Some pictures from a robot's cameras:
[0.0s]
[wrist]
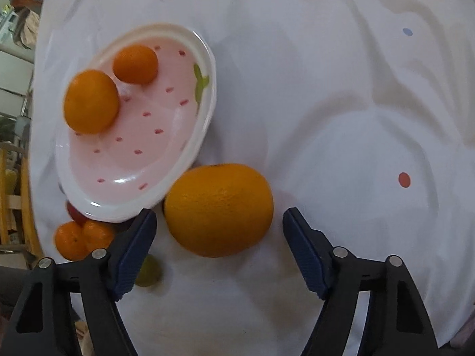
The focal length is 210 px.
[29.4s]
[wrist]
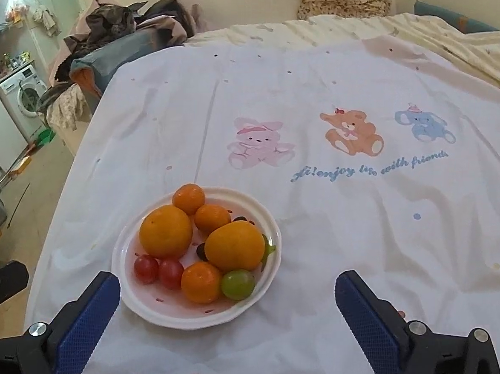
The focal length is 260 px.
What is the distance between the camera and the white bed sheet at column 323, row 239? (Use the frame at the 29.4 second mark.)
about 279 millimetres
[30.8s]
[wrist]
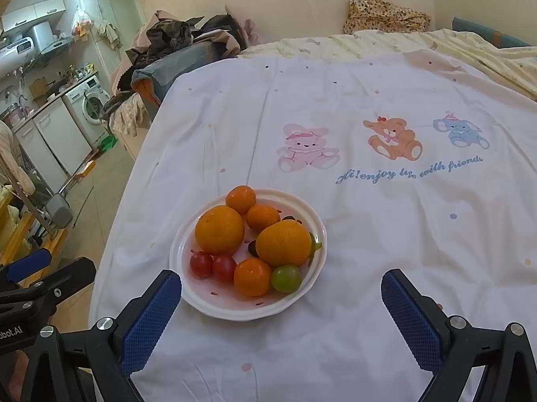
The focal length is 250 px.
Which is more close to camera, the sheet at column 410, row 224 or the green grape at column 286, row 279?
the green grape
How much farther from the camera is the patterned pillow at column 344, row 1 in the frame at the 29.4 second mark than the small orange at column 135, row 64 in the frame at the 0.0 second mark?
980 millimetres
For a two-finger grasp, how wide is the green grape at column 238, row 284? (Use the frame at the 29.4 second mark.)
about 32 millimetres
